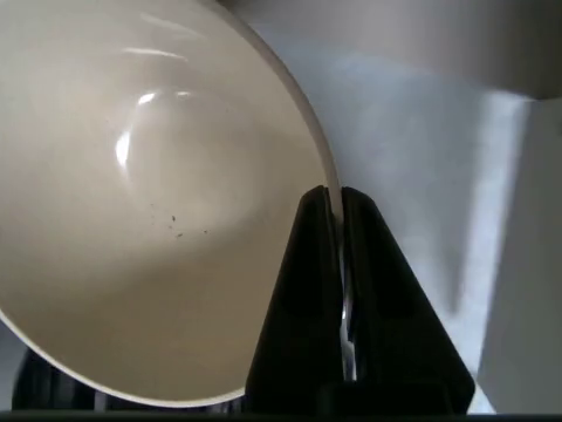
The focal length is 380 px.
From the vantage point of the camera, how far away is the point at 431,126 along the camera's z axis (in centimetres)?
58.4

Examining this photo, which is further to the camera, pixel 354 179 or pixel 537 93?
pixel 354 179

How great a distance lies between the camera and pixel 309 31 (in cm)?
48.6

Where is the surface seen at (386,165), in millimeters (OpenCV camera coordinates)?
(171, -72, 605)

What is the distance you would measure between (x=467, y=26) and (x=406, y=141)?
18.4 centimetres

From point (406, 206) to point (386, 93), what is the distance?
18.4 centimetres

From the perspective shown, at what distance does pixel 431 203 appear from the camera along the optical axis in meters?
0.610

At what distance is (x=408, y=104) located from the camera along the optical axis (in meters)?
0.581

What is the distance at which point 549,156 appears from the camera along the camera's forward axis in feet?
1.295

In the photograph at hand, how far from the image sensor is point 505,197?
0.593 m

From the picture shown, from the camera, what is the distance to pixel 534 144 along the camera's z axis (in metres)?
0.425

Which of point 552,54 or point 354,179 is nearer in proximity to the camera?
point 552,54

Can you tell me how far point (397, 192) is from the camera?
0.612 metres

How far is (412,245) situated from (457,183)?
0.124m

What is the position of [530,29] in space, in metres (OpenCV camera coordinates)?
(0.303, -0.220, 0.441)

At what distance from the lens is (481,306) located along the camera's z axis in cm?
63.9

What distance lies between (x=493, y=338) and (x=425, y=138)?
1.006 feet

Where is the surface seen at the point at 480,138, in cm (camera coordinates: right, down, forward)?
(31.3, -11.3, 57.8)

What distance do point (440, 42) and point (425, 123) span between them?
0.138 m

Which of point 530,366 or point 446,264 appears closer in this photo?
point 530,366

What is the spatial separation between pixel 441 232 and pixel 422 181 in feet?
0.310
